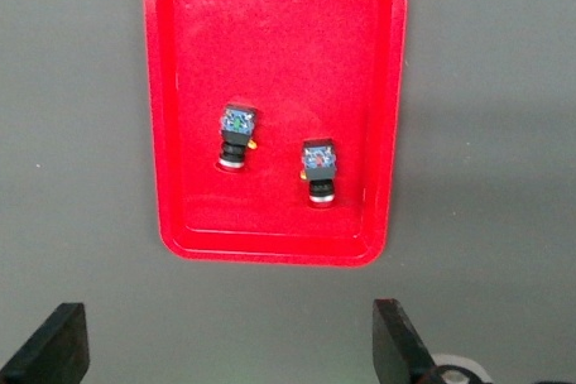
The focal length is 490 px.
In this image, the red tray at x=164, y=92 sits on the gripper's left.
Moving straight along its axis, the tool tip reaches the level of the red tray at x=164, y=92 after 38.0cm.
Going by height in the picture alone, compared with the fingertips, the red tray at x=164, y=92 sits higher.
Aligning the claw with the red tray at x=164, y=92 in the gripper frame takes 9.7cm left and 9.0cm up.
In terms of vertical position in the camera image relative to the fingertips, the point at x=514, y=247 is further up.
